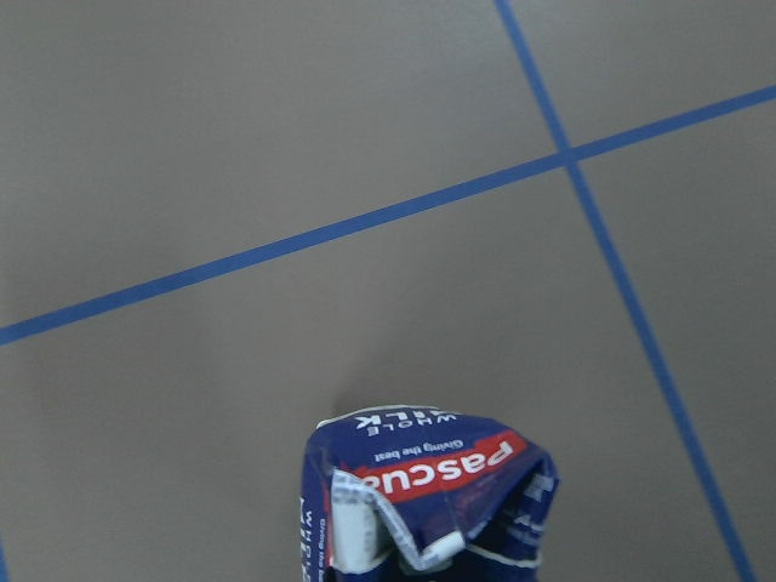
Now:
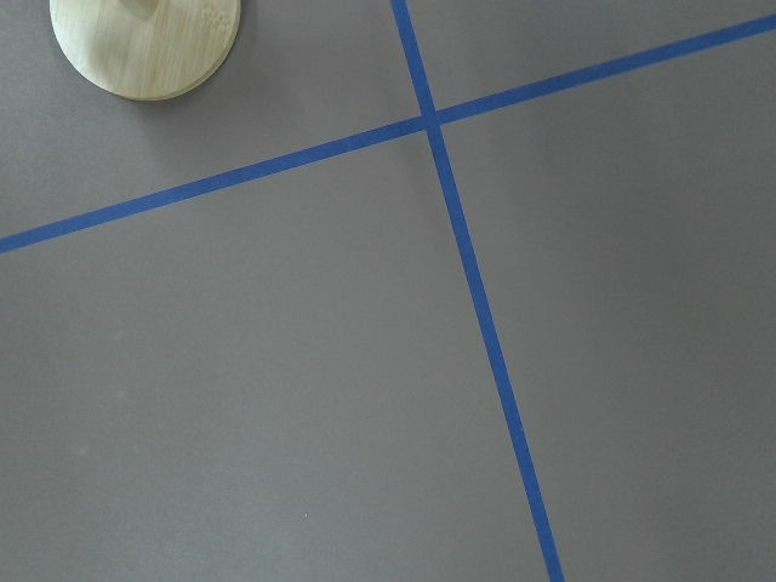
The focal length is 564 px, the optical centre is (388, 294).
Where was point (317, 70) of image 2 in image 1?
out of view
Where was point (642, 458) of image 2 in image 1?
out of view
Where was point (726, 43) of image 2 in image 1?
[295, 251]
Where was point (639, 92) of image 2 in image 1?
[201, 308]
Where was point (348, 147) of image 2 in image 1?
out of view
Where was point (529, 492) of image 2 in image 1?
out of view
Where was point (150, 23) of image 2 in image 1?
out of view
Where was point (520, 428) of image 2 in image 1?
out of view
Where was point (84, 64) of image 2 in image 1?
out of view
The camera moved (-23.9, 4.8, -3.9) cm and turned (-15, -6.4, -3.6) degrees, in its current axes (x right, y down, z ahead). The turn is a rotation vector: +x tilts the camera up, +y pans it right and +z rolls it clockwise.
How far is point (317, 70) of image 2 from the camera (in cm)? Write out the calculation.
Same point in image 1: out of view, so can't triangulate
Depth by eye ≈ 37.9 cm
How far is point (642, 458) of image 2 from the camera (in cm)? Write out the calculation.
Same point in image 1: out of view, so can't triangulate
Depth by eye ≈ 39.0 cm
